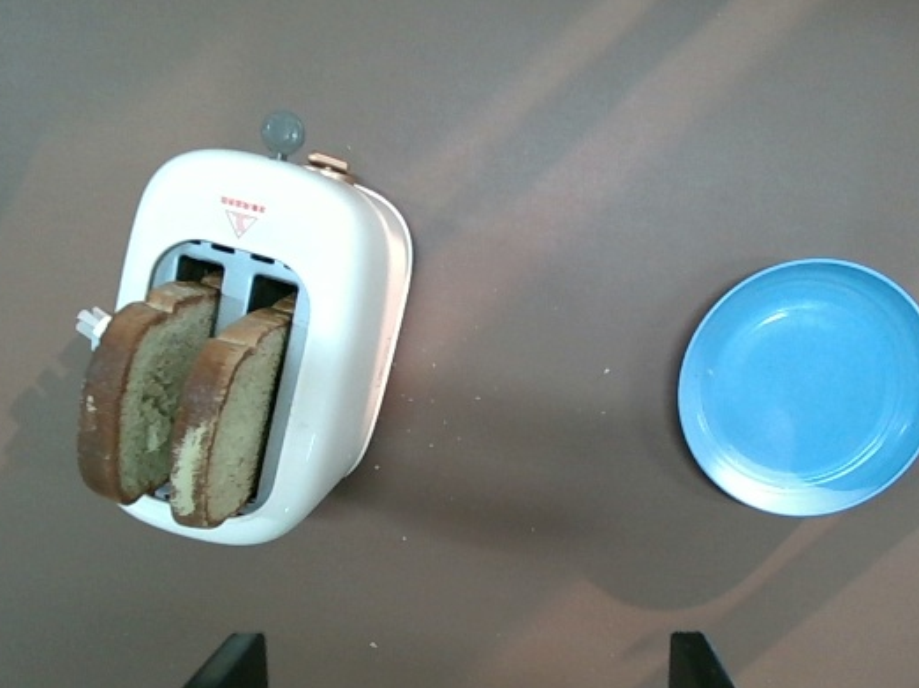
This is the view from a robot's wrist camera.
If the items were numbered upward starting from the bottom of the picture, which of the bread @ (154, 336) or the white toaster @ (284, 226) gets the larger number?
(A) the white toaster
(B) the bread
(A) the white toaster
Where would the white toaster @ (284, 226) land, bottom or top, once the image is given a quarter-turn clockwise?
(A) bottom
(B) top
(B) top
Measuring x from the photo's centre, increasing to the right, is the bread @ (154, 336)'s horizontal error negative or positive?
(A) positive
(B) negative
(B) negative
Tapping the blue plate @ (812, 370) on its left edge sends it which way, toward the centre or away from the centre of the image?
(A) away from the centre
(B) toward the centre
(A) away from the centre
